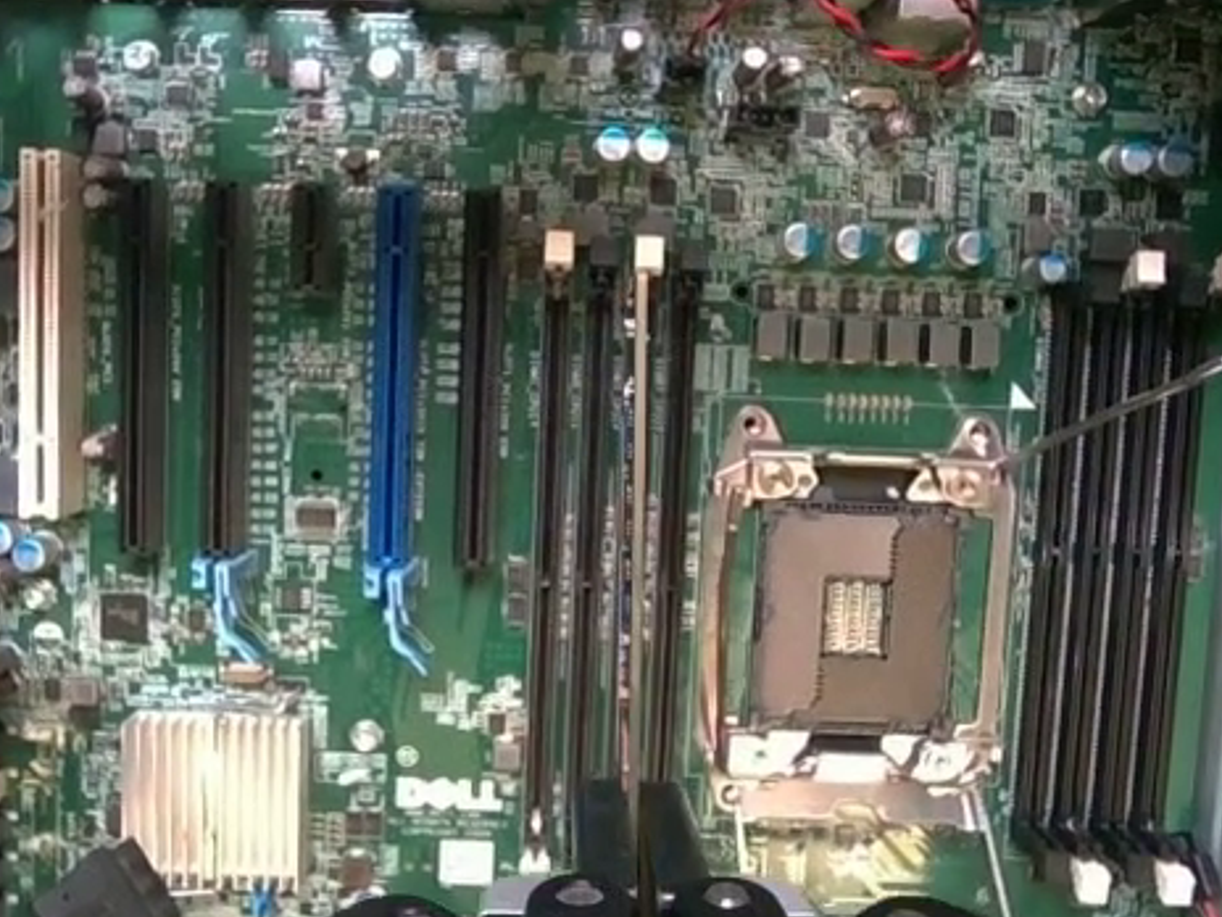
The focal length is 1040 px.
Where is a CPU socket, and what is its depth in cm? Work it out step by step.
Pixel: (859, 615)
Opposite edges: (842, 807), (863, 452)
Span in pixels = √((863 - 842)² + (807 - 452)²) = 356 px
Physical span ≈ 8.8 cm
Depth = focal length · physical span / span in pixels = 1040 · 8.8 / 356 = 25.7 cm
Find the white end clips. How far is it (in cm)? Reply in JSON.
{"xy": [643, 259], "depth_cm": 23.4}
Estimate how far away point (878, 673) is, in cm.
25.9
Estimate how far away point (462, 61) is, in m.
0.249
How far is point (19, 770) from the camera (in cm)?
26.2
